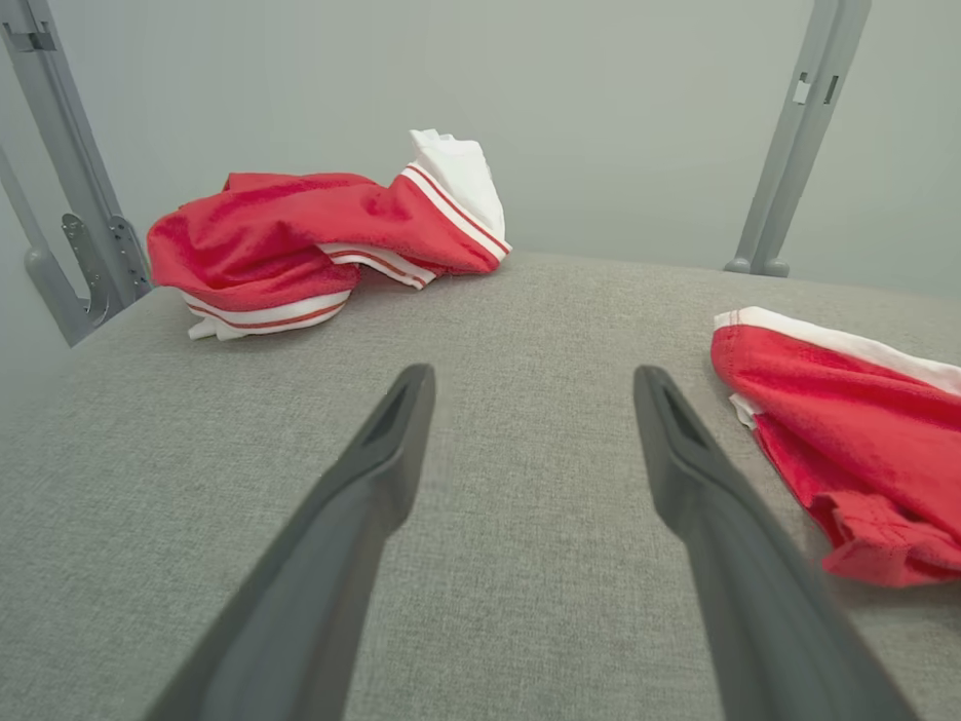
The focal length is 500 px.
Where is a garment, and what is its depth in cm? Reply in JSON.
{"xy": [260, 250], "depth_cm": 27.6}
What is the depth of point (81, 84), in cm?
59.1
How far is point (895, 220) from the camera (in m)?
0.679
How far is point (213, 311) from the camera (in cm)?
27.0
